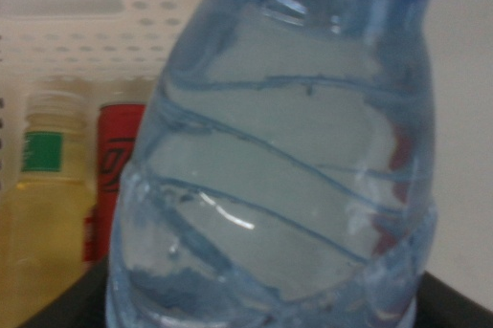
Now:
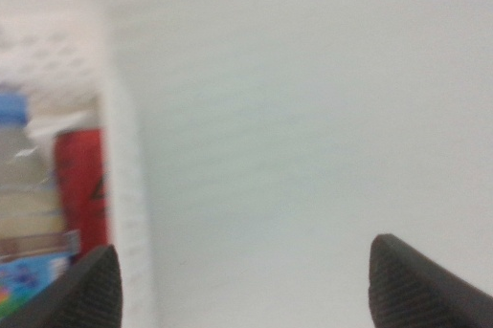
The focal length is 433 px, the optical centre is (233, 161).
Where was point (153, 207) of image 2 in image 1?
hidden
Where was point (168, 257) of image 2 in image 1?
hidden
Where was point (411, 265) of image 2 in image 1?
on the gripper
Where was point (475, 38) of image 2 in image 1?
out of view
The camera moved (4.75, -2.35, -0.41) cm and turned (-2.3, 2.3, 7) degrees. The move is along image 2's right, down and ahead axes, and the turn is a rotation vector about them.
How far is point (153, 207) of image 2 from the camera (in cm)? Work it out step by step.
Match in image 1: hidden, so can't triangulate
Depth ~ 35.3 cm
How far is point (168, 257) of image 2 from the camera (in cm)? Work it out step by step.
Match in image 1: hidden, so can't triangulate
Depth ~ 34.7 cm
